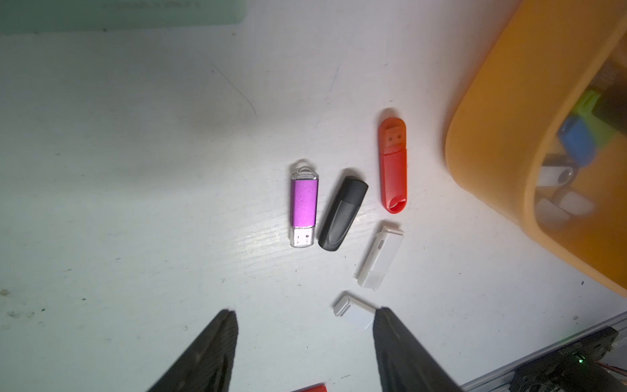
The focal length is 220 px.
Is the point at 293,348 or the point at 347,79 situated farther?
the point at 293,348

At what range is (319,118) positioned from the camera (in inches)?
5.25

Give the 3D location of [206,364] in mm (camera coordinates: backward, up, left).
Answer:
(-68, -48, 33)

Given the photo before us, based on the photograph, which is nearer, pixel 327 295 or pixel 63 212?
pixel 63 212

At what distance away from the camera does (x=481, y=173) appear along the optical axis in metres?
0.134

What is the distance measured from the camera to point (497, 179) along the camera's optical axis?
12.4cm

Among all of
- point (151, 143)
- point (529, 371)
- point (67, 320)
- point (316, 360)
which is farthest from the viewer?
point (529, 371)

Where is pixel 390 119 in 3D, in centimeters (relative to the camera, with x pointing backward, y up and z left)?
(-14.1, 4.5, -4.8)

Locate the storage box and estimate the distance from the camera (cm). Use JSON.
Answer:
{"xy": [494, 133], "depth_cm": 12.4}

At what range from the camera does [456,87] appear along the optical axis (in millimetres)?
149

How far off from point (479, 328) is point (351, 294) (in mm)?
196

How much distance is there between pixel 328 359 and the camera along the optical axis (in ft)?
0.726

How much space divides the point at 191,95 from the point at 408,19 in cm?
12.4

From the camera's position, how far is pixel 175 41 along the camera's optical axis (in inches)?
4.01

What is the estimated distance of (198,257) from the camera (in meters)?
0.146

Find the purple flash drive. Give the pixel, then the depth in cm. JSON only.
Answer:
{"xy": [303, 202], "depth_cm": 14.3}

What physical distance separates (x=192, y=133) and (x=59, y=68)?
2.22 inches

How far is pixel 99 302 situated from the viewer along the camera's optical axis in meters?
0.139

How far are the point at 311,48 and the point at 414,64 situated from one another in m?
0.064
